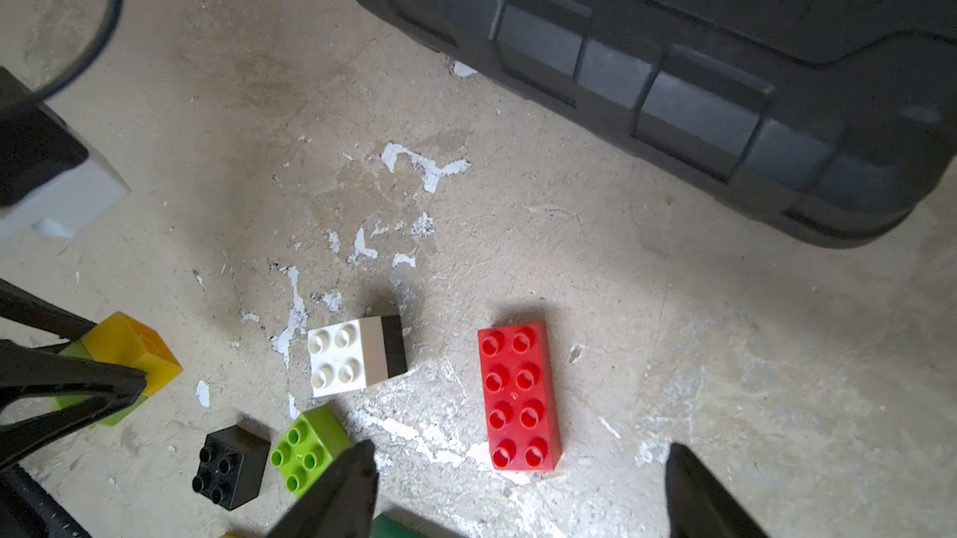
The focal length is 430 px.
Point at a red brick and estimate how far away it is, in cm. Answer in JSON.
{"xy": [519, 394], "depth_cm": 20.7}
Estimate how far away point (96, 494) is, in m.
0.307
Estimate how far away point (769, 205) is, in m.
0.154
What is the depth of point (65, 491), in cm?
31.6
